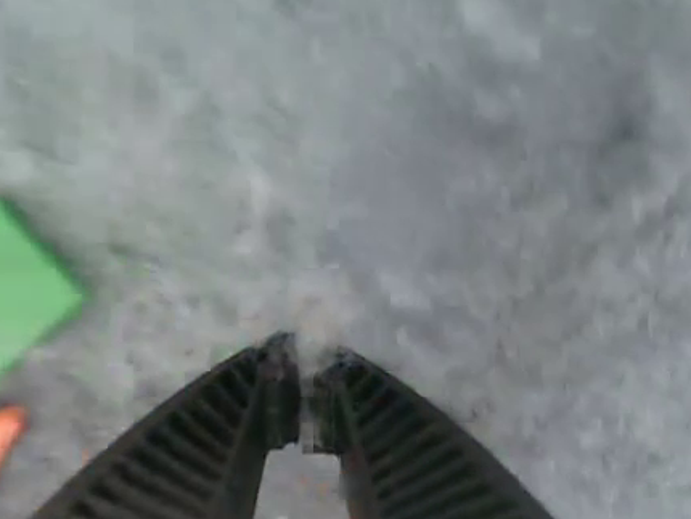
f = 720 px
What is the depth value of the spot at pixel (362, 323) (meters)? 0.208
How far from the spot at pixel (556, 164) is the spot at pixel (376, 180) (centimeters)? 5.4
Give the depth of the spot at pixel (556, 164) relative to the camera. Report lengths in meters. 0.211
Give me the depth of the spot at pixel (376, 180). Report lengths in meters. 0.202
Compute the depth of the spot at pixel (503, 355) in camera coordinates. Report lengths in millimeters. 218
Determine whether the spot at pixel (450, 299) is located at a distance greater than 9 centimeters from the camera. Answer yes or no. Yes
